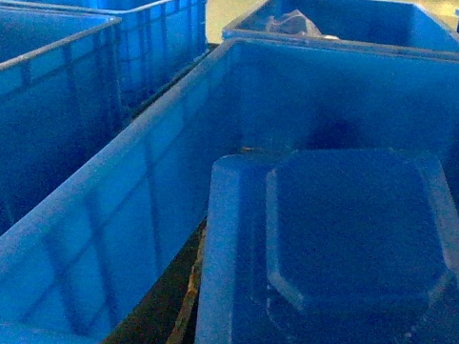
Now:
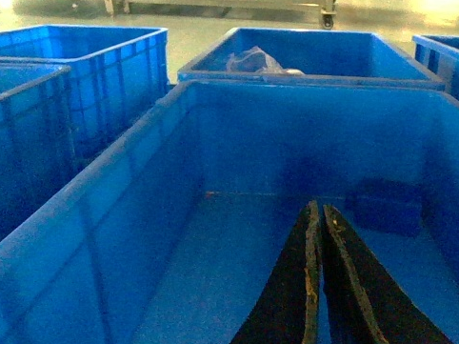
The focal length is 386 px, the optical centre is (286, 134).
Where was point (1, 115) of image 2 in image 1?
[62, 59]
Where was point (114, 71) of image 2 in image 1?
[159, 26]
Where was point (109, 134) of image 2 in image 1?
[150, 87]
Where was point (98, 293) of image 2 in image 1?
[153, 222]
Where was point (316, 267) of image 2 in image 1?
on the gripper
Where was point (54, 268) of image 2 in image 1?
[123, 194]
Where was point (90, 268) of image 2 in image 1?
[149, 199]
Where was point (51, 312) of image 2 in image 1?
[120, 231]
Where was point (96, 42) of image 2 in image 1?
out of view
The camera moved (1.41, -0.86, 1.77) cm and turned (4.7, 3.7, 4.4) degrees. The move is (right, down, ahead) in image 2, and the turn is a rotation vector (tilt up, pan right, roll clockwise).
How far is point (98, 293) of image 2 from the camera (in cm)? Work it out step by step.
In image 1: (153, 222)
Lens distortion: small
With the camera's turn undone = (153, 222) rotated by (-4.7, -3.7, -4.4) degrees = (130, 270)
Shift in x = 130 − 98 = 32 px
Pixels from centre = 130 − 286 = -156 px
Depth = (focal length × move right − pixels from centre × move ahead) ÷ shift = (386 × 1.41 − (-156) × 1.77) ÷ 32 = (544.26 − (-276.12)) ÷ 32 = 820.38 ÷ 32 = 25.6 cm
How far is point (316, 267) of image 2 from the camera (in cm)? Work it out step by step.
In image 1: it moves with the camera, so can't triangulate
Depth ≈ 7.6 cm
